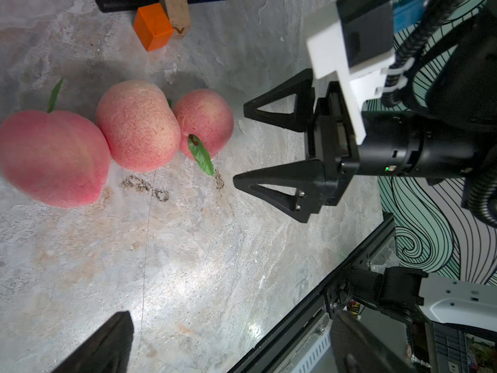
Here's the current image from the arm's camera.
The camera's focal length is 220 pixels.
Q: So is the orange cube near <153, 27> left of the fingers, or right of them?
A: left
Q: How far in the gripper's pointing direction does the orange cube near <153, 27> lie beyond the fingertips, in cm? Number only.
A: 23.4
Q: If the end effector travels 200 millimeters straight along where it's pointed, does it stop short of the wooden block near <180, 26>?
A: Yes.
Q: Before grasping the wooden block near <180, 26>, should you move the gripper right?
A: No.
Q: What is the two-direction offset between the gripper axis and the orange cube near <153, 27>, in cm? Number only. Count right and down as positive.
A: [-8.5, -13.7]
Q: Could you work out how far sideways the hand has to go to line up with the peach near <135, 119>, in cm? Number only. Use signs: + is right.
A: -8.5
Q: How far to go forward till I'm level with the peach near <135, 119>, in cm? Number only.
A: 14.4
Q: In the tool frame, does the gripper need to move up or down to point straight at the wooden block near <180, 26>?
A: up
